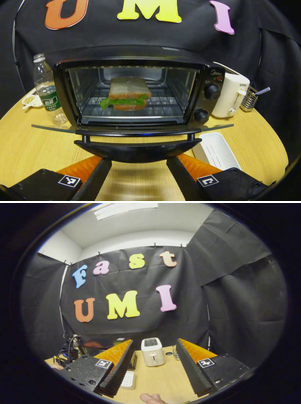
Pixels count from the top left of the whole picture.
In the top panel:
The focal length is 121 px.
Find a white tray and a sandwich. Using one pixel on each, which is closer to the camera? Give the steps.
White tray: pixel (216, 150), depth ≈ 22.1 cm
Sandwich: pixel (128, 93), depth ≈ 26.5 cm
Comparison: 22.1 < 26.5
Answer: white tray
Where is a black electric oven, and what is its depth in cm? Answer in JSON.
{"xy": [206, 76], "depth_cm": 19.1}
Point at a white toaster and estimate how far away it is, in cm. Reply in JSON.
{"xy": [231, 93], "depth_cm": 26.0}
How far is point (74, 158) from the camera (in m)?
0.201
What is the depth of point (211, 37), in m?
0.493
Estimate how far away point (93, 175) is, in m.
0.082
